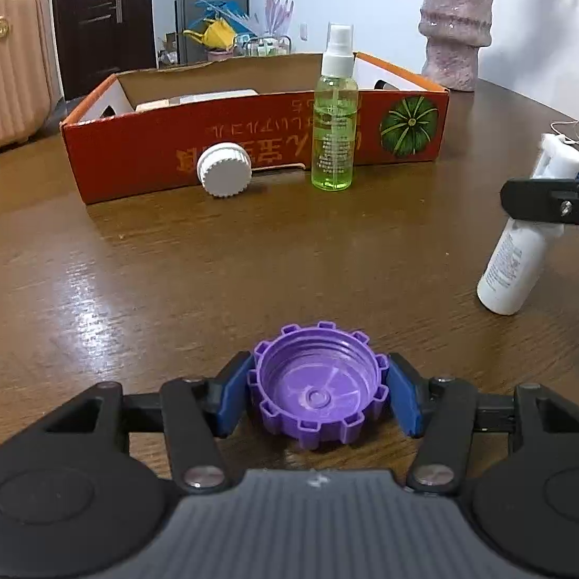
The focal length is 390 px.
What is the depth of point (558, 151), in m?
0.142
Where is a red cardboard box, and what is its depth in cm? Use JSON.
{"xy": [138, 156], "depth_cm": 27.4}
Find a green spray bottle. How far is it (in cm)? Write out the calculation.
Pixel: (335, 123)
Edges: (313, 106), (358, 109)
Size in the image = √((358 − 313)² + (109 − 106)²) = 45 px
Real size ≈ 3.2 cm
Depth = focal length × real size / size in the image = 390 × 3.2 / 45 = 27.7 cm
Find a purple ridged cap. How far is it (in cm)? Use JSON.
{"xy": [317, 394], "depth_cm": 14.0}
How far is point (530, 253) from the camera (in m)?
0.171
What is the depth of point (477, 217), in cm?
28.3
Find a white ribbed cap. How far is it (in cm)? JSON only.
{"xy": [223, 172], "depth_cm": 27.4}
